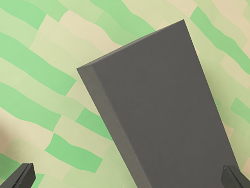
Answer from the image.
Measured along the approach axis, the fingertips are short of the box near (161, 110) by 5.3 centimeters.
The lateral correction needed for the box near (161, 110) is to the right.
